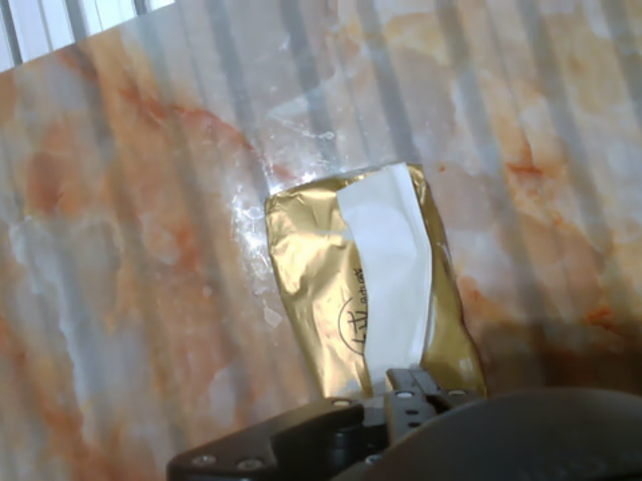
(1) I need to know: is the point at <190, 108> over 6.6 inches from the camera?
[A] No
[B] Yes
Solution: B
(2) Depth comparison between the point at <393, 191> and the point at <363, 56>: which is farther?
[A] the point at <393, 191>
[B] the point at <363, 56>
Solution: B
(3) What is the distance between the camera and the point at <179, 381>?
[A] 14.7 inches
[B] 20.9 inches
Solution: A
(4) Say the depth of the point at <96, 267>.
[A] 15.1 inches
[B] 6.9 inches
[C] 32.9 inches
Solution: A
